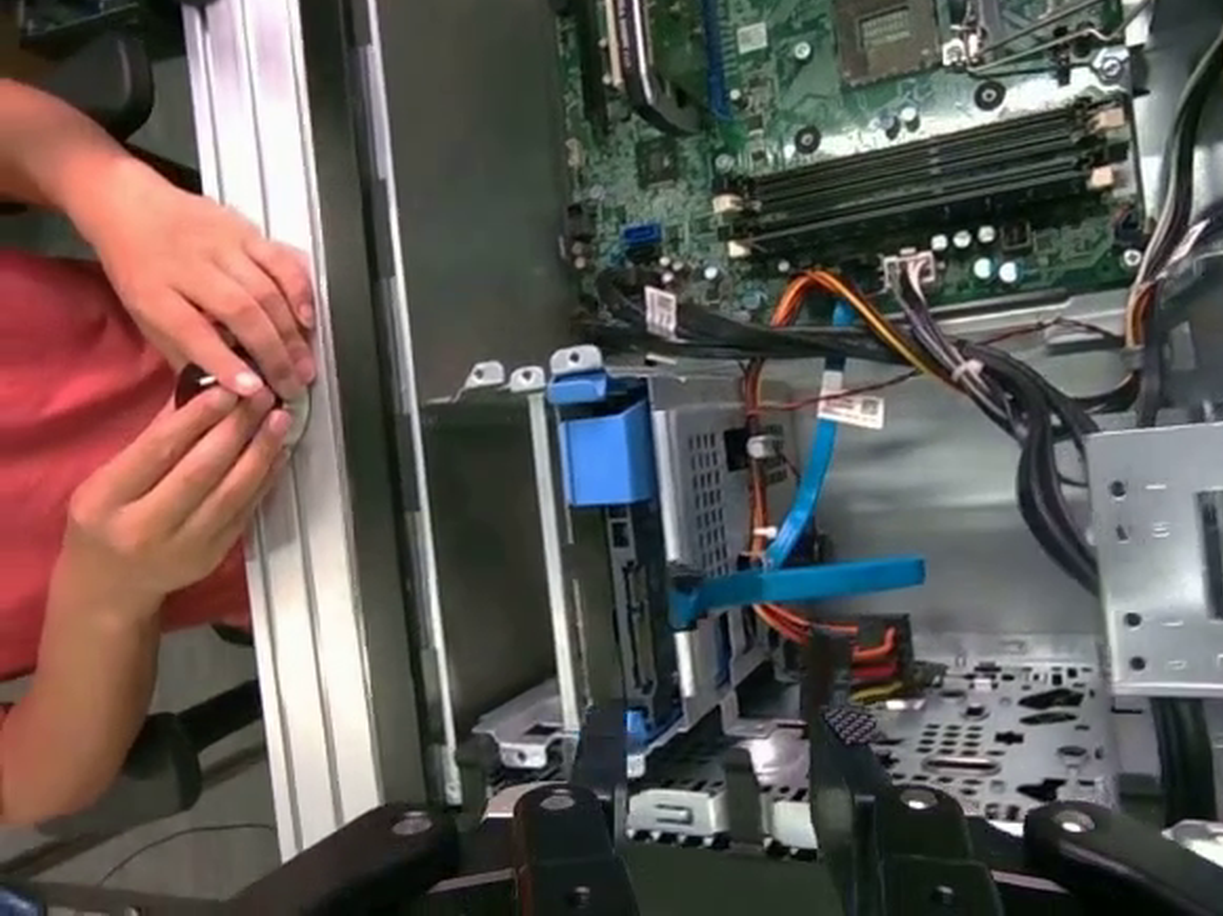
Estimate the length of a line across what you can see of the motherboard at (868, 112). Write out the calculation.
Real span ≈ 24.9 cm
Edges: (565, 112), (1129, 112)
Apparent span = 1129 - 565 = 564 px
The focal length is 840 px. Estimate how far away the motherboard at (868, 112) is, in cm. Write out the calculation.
Depth = focal length · real span / apparent span = 840 · 24.9 / 564 = 37.1 cm
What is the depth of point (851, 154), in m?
0.350
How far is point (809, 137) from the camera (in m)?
0.363
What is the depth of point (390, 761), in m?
0.270
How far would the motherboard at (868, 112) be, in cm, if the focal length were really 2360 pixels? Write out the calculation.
Depth = focal length · real span / apparent span = 2360 · 24.9 / 564 = 104.2 cm
